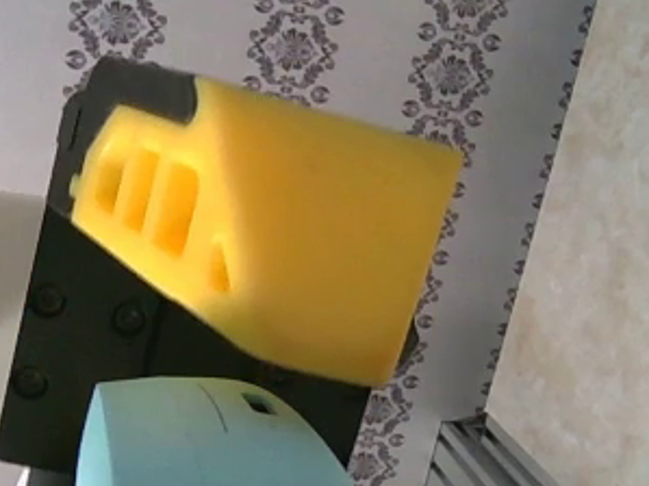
- the point at (170, 311) z distance from camera (centimetres): 15.5
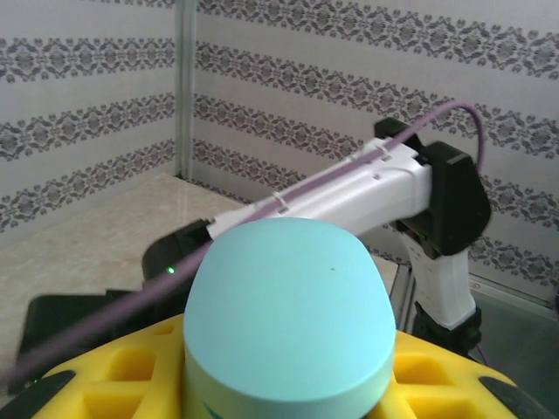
- the point at (167, 307) z distance from camera (centimetres): 23.3
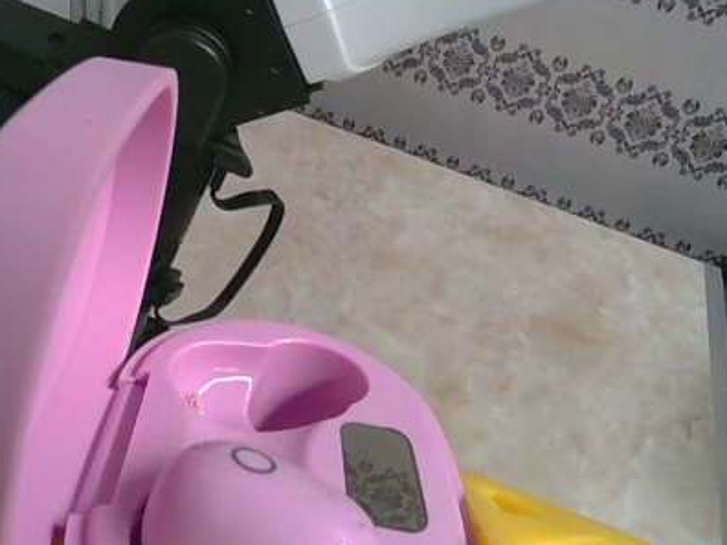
- the point at (614, 100) z distance from camera (centimetres): 69.1
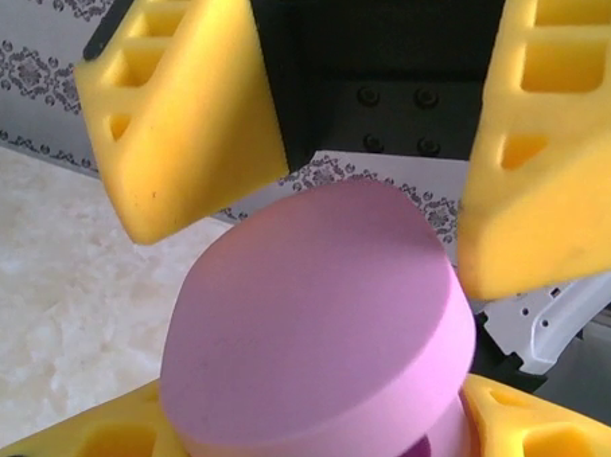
- the point at (198, 448) z distance from camera (centimetres): 6.2
